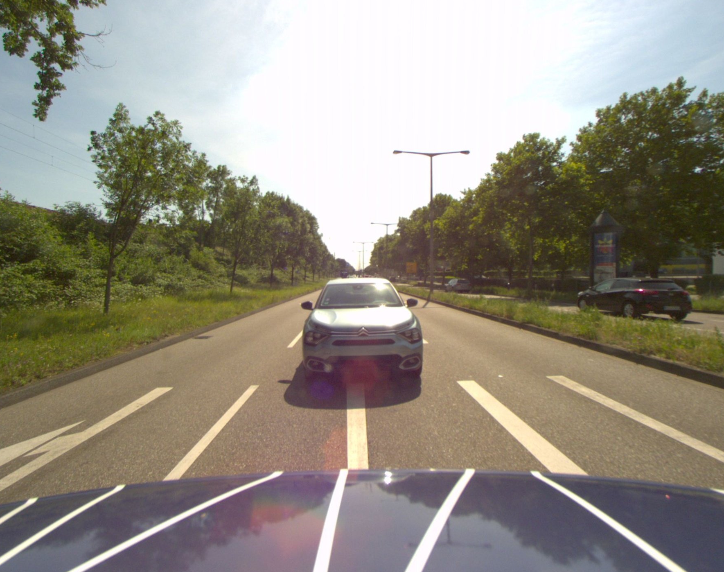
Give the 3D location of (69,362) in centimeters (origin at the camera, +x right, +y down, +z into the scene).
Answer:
(-537, 140, 658)

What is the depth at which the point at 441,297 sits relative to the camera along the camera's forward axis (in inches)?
815

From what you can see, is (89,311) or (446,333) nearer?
(446,333)

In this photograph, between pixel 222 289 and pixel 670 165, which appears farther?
pixel 670 165

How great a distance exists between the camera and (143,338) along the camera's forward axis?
353 inches

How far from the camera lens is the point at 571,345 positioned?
7921mm

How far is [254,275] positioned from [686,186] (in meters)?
40.1

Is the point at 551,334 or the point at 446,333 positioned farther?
the point at 446,333

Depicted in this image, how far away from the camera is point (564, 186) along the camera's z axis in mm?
29943

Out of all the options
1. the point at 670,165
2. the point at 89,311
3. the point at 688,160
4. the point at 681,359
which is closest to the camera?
the point at 681,359

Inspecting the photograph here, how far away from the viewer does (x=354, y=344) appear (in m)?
4.91

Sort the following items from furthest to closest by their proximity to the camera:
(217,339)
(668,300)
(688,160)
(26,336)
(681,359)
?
(688,160) > (668,300) > (217,339) > (26,336) > (681,359)

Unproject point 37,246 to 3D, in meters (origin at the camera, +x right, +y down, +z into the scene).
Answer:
(-13.73, -1.65, 15.02)

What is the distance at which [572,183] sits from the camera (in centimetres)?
2656

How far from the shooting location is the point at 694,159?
83.4 feet

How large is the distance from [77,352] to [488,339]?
918 centimetres

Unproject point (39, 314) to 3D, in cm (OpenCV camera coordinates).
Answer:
(-1071, 94, 1182)

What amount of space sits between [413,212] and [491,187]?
147ft

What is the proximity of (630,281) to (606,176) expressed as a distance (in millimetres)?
42522

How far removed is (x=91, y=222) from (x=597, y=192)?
3502cm

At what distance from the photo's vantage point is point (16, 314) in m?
12.0

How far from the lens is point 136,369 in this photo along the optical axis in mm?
7213

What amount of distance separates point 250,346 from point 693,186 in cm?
3368
